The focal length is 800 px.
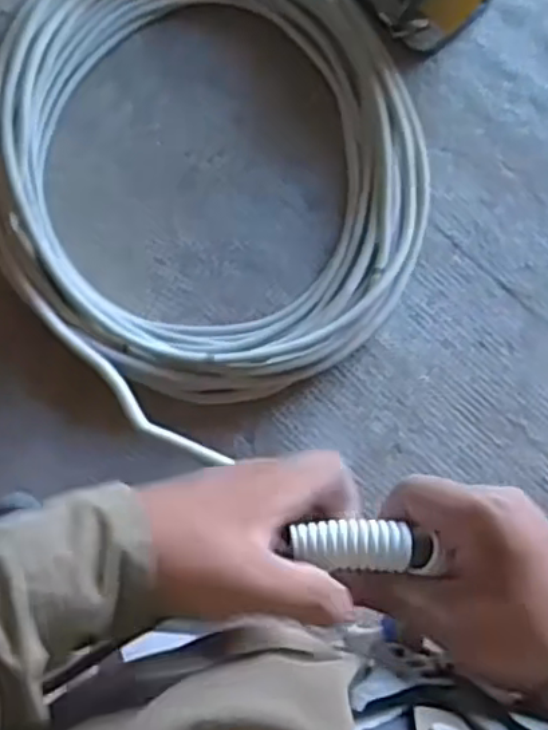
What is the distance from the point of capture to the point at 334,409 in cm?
149.7

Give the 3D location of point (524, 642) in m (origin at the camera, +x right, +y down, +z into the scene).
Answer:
(0.113, 0.126, 0.371)

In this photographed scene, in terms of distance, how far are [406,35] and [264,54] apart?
0.283 metres

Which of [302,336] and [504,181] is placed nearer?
[302,336]

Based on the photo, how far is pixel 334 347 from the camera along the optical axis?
1475 millimetres

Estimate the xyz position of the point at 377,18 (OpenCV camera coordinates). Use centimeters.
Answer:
(19.5, -66.0, 153.0)

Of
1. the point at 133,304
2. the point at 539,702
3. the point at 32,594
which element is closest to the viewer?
the point at 32,594

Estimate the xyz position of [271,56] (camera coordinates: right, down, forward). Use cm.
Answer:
(-0.6, -58.6, 152.0)

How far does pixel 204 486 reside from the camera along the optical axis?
0.375 metres

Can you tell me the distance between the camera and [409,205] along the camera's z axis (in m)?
1.525

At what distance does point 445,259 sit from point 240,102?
49.4 cm

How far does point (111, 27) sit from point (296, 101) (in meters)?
0.367

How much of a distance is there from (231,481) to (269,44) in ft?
4.331

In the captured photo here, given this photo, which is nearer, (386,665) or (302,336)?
(386,665)

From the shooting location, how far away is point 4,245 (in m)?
1.342

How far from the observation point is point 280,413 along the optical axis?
148.6cm

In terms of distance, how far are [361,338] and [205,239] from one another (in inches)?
13.56

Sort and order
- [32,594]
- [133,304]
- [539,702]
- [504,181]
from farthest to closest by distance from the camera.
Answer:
[504,181], [133,304], [539,702], [32,594]

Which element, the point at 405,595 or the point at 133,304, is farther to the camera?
the point at 133,304

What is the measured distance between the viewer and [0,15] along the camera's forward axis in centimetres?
146.8

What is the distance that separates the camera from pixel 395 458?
1502mm

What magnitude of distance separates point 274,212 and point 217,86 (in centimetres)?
26.8

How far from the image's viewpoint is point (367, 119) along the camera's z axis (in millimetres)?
1502
